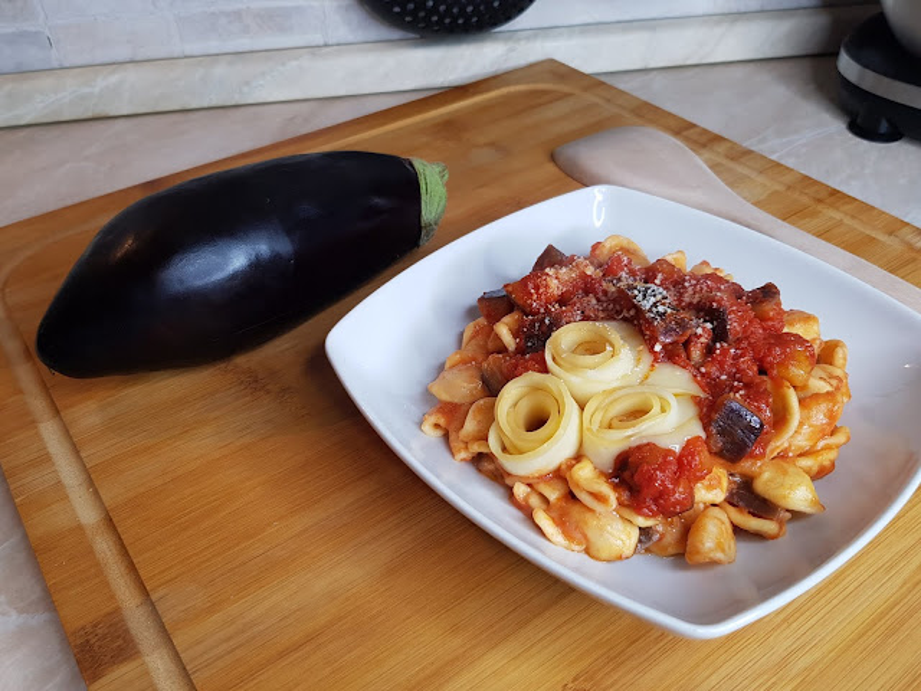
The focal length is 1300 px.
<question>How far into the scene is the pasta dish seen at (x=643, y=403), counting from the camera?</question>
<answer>49.2 cm</answer>
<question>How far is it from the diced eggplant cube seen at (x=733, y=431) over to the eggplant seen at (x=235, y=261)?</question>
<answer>21.5 cm</answer>
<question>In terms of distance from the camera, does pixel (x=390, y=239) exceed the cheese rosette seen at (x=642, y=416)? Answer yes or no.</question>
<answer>Yes</answer>
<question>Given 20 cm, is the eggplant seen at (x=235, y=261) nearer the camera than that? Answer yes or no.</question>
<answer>No</answer>
